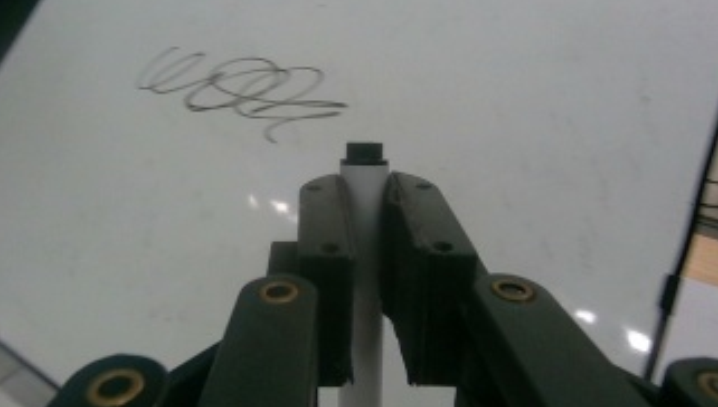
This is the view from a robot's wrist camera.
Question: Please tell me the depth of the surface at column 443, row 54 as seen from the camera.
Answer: Approx. 22.7 cm

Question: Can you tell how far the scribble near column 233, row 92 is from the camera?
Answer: Approx. 25.1 cm

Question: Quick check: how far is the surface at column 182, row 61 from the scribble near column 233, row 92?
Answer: Approx. 4.5 cm

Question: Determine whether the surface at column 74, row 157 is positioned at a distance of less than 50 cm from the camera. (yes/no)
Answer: Yes

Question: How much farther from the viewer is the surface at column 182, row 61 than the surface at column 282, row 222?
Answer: Approx. 4.8 cm

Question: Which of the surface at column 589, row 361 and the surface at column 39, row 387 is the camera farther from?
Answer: The surface at column 39, row 387

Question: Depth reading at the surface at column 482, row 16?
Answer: Approx. 22.8 cm

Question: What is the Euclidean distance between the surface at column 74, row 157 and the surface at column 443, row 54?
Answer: Approx. 21.1 cm

